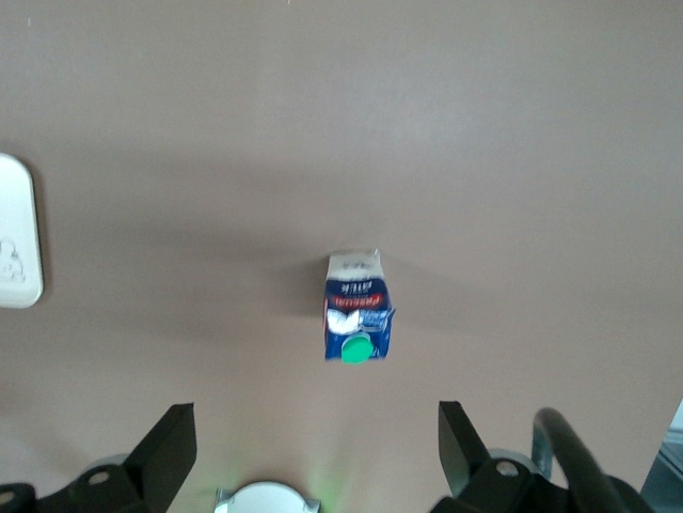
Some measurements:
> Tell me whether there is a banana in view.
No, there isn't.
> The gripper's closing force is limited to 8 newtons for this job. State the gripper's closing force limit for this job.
The closing force limit is 8 newtons.
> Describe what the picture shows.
A small blue and white carton with a green cap lies on a plain light surface, with dark gripper fingers at the bottom edge and part of a white rounded object at the left.
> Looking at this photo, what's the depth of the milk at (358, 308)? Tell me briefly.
Somewhere near 44.2 centimeters.
